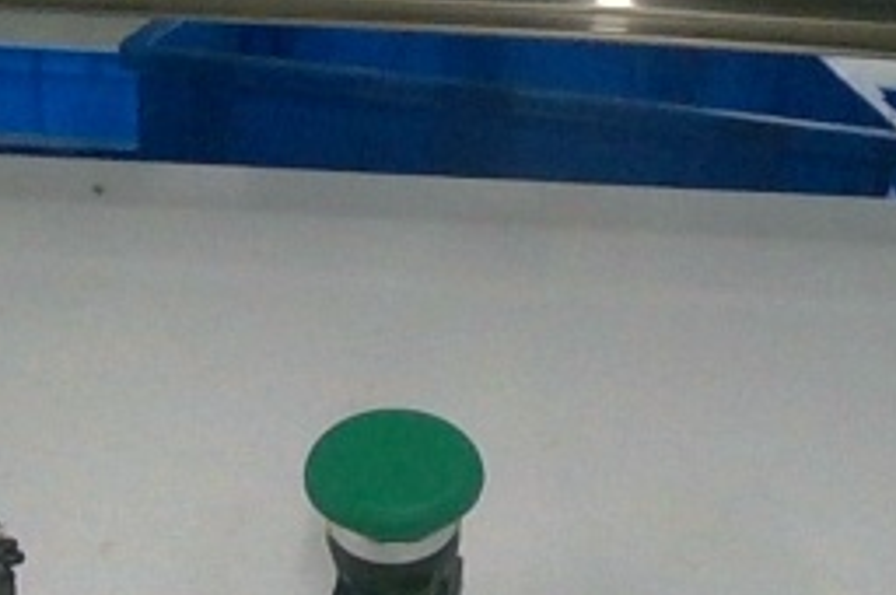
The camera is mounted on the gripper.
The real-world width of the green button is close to 4 cm.
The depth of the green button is 30 cm.
